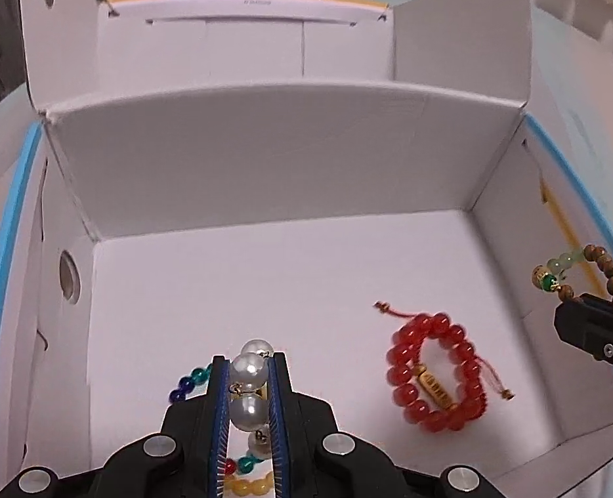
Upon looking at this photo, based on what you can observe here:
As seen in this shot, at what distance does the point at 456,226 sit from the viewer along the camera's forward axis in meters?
0.342

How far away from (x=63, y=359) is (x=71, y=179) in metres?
0.113

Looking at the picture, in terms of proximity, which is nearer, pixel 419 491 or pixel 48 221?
pixel 419 491

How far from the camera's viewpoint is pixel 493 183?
0.320 metres

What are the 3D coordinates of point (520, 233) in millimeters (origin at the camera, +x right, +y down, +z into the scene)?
(174, -15, 294)

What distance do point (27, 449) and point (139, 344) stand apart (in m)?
0.118

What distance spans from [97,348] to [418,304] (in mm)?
226

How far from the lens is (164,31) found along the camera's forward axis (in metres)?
0.372

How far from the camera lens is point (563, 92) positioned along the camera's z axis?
24.66 inches

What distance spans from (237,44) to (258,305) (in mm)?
299

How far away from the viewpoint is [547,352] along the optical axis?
0.877 ft

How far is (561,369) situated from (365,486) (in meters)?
0.263

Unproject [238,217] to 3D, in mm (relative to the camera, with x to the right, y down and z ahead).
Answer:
(-50, -24, 296)

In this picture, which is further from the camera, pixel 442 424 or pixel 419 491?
pixel 442 424

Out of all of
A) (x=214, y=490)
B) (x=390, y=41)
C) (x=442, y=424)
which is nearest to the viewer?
(x=214, y=490)

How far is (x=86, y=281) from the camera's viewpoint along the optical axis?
24.3 centimetres

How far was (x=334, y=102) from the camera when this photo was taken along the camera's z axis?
236 millimetres

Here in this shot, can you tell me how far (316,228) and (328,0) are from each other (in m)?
0.295

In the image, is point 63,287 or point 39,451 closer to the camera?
point 39,451

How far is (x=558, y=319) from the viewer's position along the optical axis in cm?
15.6

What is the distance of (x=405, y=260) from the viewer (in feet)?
1.016

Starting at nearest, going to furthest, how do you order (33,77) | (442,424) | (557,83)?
(33,77), (442,424), (557,83)

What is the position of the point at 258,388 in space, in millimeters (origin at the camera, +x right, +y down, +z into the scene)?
(-14, 42, 115)
